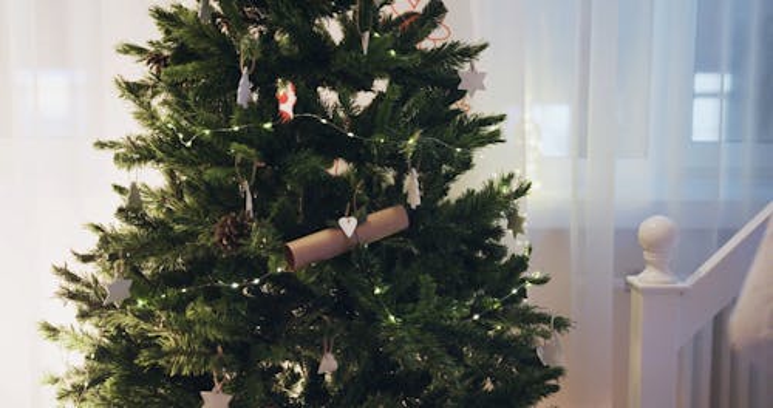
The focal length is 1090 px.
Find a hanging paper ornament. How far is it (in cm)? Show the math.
Pixel: (342, 241)
Edge pixels: (286, 258), (407, 215)
Span in the image = sqrt((407 - 286)**2 + (258 - 215)**2) = 128 px
True span ~ 21.0 cm
Depth = focal length * true span / span in the image = 1090 * 21.0 / 128 = 178.8 cm
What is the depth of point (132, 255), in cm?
185.8
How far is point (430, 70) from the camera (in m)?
1.967
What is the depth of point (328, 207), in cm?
190.6
